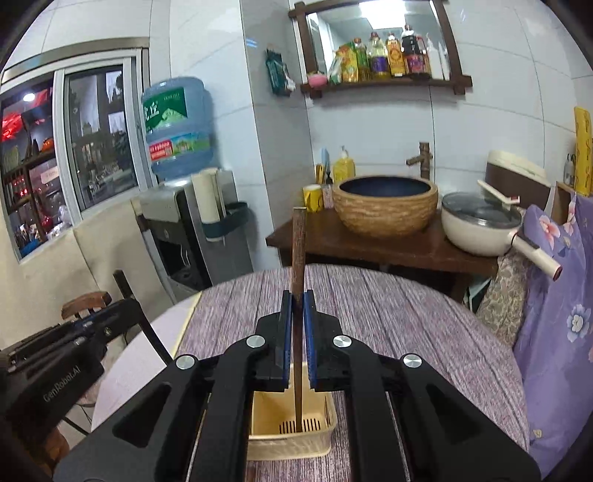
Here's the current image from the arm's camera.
depth of the spot at (174, 88) - 577 millimeters
measured depth of the spot at (349, 379) - 62 millimeters
distance camera to the spot at (373, 96) - 818 millimeters
distance from the spot at (484, 202) to the spot at (421, 108) - 486 millimeters
the spot at (286, 153) distance from the spot at (174, 88) - 526 millimeters
the spot at (373, 96) to the spot at (349, 379) straight line - 1061 millimeters
